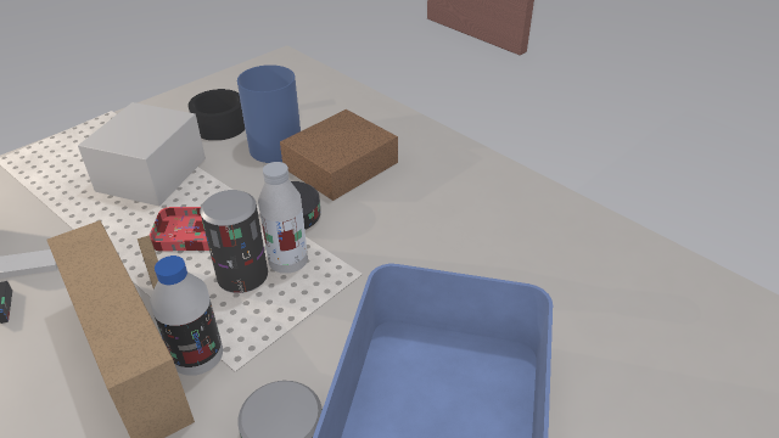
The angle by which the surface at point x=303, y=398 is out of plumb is 90 degrees.
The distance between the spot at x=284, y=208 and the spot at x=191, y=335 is 187mm.
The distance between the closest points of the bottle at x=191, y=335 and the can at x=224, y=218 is 67mm.
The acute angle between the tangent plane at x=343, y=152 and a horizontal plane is 0 degrees.
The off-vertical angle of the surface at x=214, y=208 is 90 degrees.
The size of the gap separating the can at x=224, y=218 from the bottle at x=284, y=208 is 5mm.
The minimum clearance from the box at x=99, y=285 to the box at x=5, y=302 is 77mm.
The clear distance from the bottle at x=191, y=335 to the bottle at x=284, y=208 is 125mm.
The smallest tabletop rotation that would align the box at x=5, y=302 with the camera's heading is 19 degrees.
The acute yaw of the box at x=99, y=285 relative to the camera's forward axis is 34 degrees.
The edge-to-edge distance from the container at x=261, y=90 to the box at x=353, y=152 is 12mm.
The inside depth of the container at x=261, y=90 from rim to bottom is 121mm.
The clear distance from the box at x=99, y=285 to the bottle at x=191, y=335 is 5mm.
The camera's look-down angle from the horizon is 40 degrees.
